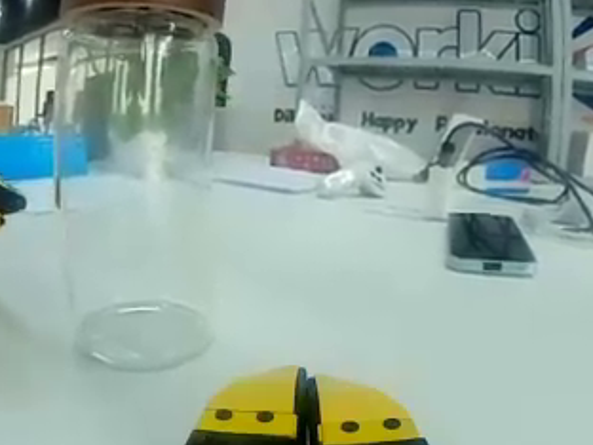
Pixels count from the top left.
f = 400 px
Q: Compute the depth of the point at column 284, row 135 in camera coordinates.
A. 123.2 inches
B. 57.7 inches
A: A. 123.2 inches
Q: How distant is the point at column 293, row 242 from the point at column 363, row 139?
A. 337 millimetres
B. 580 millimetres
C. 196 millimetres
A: B. 580 millimetres
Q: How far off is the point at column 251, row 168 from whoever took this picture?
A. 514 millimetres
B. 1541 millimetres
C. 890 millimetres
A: C. 890 millimetres
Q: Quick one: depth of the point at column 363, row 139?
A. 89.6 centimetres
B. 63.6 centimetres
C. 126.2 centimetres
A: A. 89.6 centimetres
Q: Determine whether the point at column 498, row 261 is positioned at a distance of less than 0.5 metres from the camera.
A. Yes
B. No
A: A. Yes
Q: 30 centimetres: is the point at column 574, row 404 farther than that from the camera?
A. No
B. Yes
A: A. No
